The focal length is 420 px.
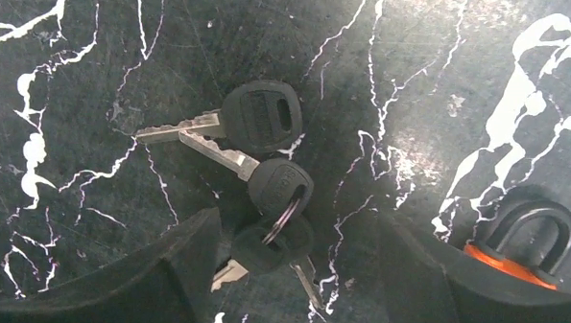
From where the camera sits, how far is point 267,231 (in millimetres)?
171

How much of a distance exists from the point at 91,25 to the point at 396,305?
0.442 feet

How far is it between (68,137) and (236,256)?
0.264 ft

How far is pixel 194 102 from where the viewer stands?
15.5 cm

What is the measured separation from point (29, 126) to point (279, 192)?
0.099m

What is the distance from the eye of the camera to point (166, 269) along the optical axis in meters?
0.090

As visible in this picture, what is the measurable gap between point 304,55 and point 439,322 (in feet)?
0.330

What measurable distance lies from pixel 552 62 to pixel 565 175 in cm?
4.6

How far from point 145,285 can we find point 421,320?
0.184ft

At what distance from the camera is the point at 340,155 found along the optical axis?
16.0 cm

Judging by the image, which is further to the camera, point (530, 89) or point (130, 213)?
point (130, 213)

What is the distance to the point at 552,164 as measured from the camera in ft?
0.514

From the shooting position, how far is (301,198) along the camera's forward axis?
16.7 cm

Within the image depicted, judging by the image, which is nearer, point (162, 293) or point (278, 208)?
point (162, 293)

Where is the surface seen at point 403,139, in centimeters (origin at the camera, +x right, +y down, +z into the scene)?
(4.5, -0.8, 15.6)

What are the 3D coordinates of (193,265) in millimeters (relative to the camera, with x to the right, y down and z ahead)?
(-24, 27, 108)

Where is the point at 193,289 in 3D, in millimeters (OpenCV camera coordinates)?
(-23, 33, 107)

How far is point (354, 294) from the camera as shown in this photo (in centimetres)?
18.5

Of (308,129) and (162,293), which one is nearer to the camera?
(162,293)

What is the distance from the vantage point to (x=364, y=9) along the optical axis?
14.0cm

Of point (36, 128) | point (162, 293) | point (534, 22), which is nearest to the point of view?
point (162, 293)

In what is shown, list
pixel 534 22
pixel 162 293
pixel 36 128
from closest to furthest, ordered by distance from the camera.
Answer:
pixel 162 293 < pixel 534 22 < pixel 36 128

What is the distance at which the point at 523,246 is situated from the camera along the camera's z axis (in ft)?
0.562
